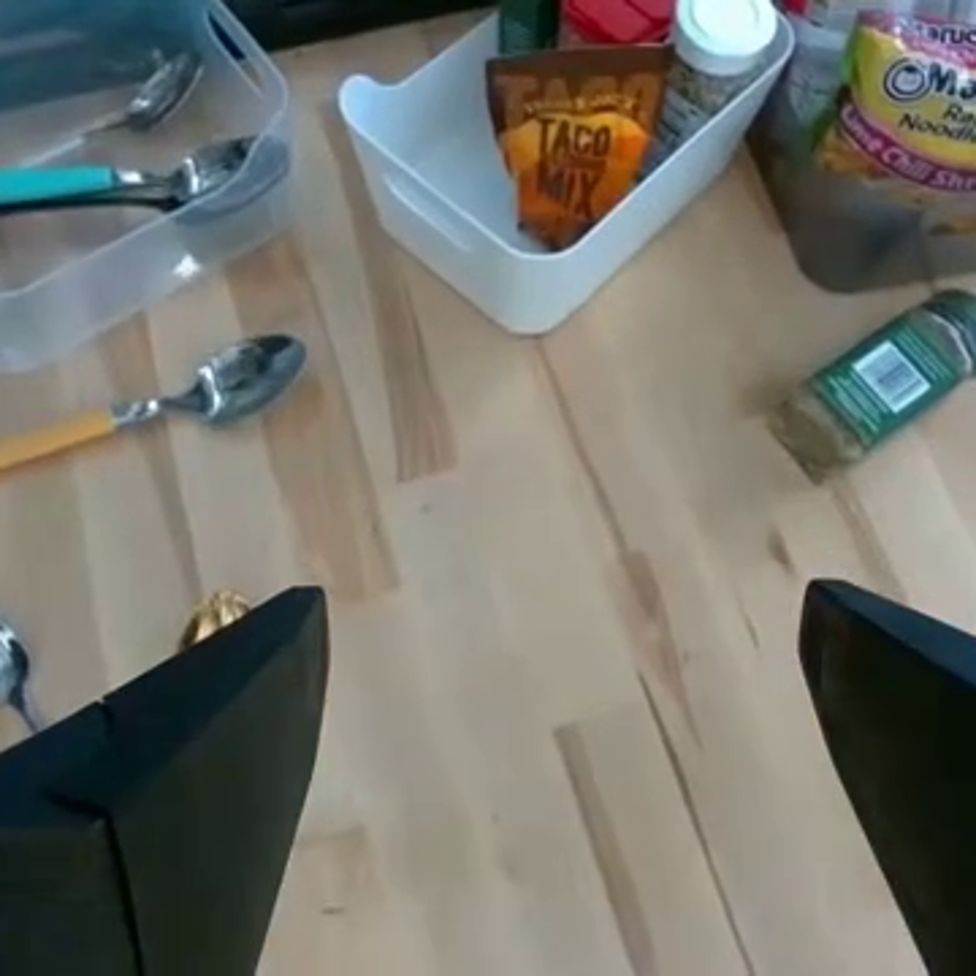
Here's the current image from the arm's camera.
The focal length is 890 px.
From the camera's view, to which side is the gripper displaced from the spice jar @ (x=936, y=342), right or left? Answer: Left.
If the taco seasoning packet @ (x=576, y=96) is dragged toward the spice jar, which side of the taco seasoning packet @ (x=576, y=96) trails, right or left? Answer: Left.
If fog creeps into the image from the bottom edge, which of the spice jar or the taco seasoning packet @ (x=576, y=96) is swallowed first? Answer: The spice jar.
